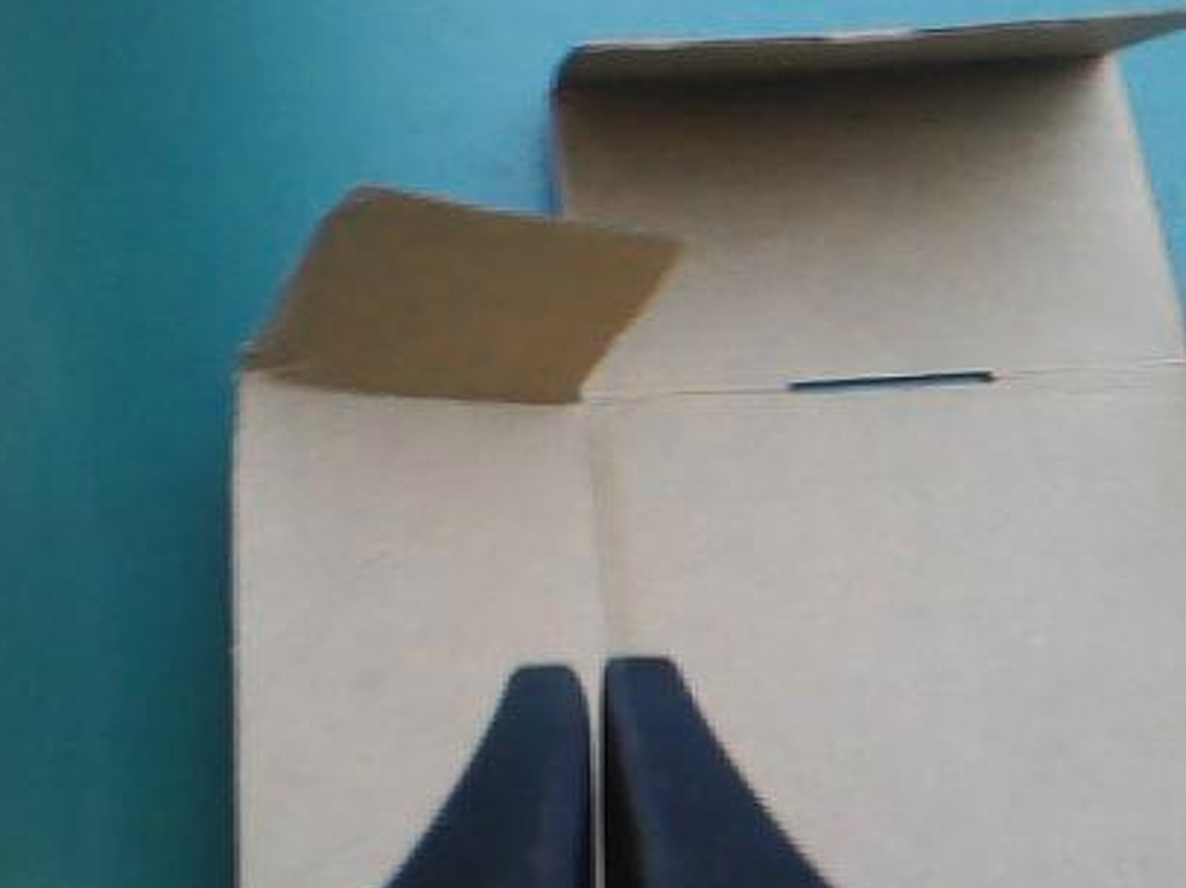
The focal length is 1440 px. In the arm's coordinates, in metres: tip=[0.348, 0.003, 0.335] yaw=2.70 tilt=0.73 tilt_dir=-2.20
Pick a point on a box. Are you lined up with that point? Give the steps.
Box: pixel (942, 609)
Spot straight below the gripper: (427, 872)
Error right in the image ≈ 0.131 m
Error up in the image ≈ 0.062 m
Image right, in the arm's axes = (cos(yaw), sin(yaw)) = (cos(2.70), sin(2.70)) = (-0.904, 0.427)
Image up, in the arm's axes = (-sin(yaw), cos(yaw)) = (-0.427, -0.904)
Move = error right × image right + error up × image up = 0.131 × (-0.904, 0.427) + 0.062 × (-0.427, -0.904) = (-0.145, 0.000) m
Target = tip + move = (0.348, 0.003) + (-0.145, 0.000) = (0.203, 0.003) m
Distance to move = √((-0.145)² + 0.000²) = 0.145 m
Lined up (within 0.02 m)? 0.145 ≥ 0.02, so no
